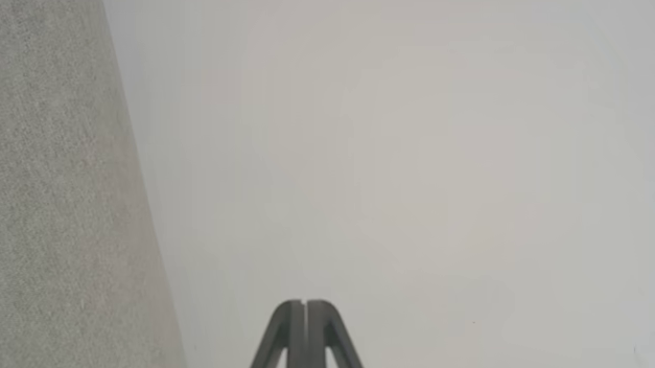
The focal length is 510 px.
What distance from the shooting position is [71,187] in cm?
27.2

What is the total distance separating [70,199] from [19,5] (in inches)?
3.76

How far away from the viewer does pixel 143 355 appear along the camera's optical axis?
0.365 metres

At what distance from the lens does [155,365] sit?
390 mm

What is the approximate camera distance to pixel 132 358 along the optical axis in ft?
1.112

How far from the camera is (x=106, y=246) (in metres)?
0.310

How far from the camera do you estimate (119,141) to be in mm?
351

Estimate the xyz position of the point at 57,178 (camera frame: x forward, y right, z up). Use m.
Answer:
(0.257, -0.137, 0.003)

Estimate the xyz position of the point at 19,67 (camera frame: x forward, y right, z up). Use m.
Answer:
(0.231, -0.139, 0.053)

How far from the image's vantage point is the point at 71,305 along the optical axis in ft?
0.854

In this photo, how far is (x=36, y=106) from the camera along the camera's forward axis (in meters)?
0.244

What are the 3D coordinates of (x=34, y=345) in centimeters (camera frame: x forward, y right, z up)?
(22.5, -13.5, -7.4)

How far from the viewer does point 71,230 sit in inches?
10.52
